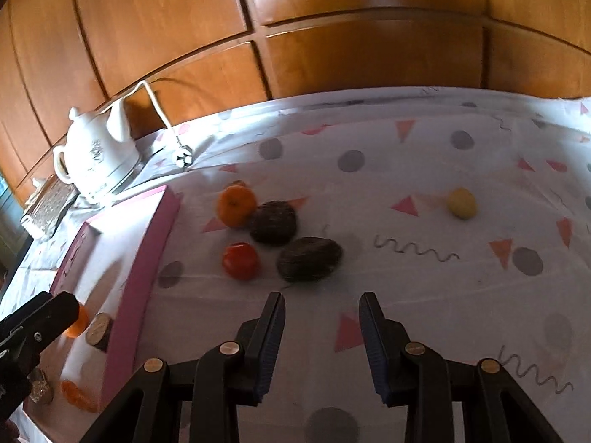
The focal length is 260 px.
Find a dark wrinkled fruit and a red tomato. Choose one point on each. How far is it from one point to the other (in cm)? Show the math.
Dark wrinkled fruit: at (309, 259), depth ≈ 17.0 cm
Red tomato: at (239, 259), depth ≈ 18.7 cm
Difference in the image plane ≈ 5.4 cm
Depth difference = 18.7 - 17.0 = 1.7 cm
Straight-line distance = sqrt(difference in the image plane^2 + depth difference^2) = sqrt(5.4^2 + 1.7^2) = 5.7 cm
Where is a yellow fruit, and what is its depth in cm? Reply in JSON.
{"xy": [461, 202], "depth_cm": 19.9}
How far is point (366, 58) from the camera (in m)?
0.352
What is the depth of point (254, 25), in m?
0.318
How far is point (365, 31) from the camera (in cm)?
31.8
